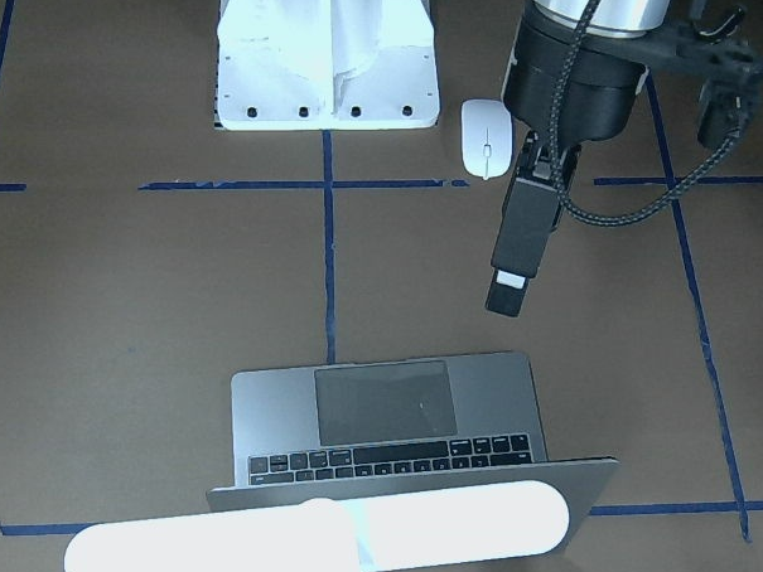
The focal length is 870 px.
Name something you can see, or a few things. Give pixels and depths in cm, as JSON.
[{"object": "grey laptop", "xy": [308, 434], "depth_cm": 86.1}]
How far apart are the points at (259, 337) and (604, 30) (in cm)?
54.3
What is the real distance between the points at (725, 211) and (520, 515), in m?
0.68
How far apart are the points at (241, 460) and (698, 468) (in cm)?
45.5
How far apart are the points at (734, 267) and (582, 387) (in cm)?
24.0
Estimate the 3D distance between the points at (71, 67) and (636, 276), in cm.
72.0
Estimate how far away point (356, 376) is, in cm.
88.5
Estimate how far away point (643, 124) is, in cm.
105.7
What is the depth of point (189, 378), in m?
0.89
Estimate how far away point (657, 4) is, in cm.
44.6
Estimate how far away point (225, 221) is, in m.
0.97
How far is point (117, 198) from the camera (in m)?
0.98
